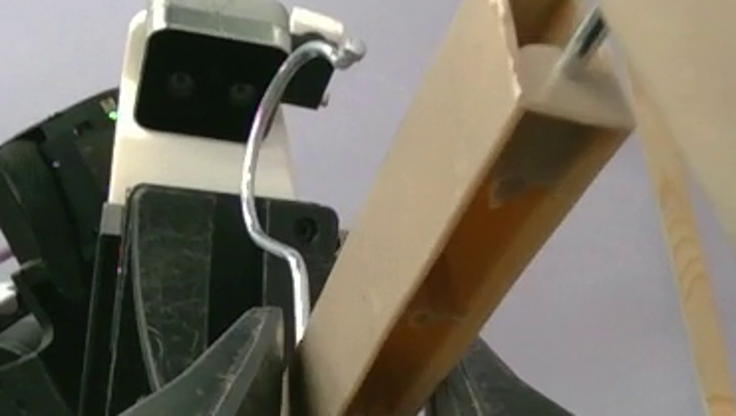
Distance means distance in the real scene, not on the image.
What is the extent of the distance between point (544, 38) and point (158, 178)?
0.19 metres

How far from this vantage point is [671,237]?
2.215 ft

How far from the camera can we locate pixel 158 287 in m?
0.23

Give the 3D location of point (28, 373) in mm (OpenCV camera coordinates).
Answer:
(-135, 66, 341)

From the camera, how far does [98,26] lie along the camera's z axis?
719 mm

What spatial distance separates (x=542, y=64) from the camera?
0.08m

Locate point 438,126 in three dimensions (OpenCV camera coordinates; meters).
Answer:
(0.008, -0.009, 0.094)

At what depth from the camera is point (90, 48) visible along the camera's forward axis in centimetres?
72.3

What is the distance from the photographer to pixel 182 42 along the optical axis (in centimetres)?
24.3

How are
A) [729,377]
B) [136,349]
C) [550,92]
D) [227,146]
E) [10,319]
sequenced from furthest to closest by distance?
[729,377] → [10,319] → [227,146] → [136,349] → [550,92]

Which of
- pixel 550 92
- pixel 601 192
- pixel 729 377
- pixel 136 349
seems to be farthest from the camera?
pixel 601 192

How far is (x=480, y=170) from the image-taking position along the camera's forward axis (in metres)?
0.08

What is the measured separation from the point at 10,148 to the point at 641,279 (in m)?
0.62

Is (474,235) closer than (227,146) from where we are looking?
Yes

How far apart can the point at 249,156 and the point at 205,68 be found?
0.03 m

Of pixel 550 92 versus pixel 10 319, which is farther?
pixel 10 319

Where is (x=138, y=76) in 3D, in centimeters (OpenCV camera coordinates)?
(-6.7, -3.8, 25.2)

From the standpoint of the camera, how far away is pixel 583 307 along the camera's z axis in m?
0.80

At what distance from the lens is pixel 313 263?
0.25 m

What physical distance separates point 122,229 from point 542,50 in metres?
0.20

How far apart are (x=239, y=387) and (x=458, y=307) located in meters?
0.03

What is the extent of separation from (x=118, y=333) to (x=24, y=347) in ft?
0.43

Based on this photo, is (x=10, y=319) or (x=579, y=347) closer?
(x=10, y=319)
